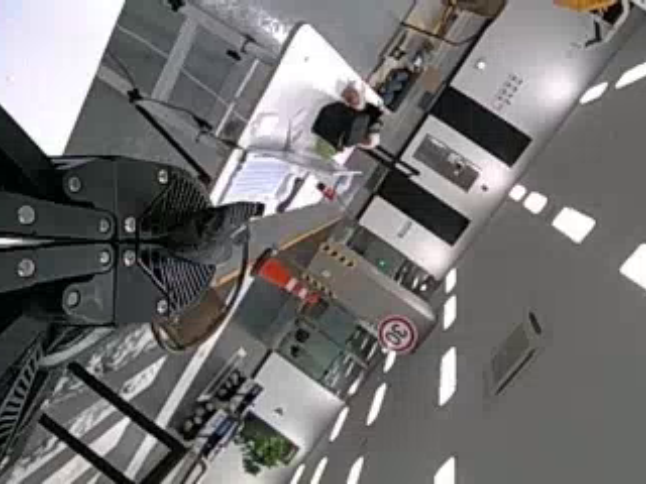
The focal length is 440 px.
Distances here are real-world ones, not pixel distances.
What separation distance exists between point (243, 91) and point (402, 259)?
7.686 meters

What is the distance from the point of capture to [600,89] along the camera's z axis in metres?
7.138

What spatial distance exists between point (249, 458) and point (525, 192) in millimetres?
7822

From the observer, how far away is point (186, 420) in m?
7.606

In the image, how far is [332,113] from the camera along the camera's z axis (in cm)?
143.3

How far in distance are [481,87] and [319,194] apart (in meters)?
7.809

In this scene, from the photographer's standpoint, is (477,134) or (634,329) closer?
(634,329)

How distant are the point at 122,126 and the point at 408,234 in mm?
8050

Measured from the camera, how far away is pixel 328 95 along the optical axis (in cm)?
141.2

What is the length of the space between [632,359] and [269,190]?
243.9cm

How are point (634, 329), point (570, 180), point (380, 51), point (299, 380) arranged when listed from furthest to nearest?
point (299, 380)
point (570, 180)
point (380, 51)
point (634, 329)

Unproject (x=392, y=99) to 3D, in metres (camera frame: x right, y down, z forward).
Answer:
(0.842, -1.717, 5.200)

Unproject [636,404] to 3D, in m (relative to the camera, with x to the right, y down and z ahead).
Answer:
(1.697, 0.882, 2.232)

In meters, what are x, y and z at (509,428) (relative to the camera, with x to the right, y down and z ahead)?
(1.453, 1.456, 3.294)

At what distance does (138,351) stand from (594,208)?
450.5cm

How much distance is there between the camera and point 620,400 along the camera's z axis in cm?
236.6

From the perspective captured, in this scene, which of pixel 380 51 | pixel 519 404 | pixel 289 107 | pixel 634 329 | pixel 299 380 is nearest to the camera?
pixel 289 107

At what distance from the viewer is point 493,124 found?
875.2 cm

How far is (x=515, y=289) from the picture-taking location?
197.34 inches

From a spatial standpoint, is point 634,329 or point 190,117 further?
point 634,329

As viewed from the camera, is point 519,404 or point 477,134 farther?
point 477,134

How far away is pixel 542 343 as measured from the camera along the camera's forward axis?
3.627m

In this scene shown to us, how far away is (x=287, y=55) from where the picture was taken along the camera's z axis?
3.320 ft
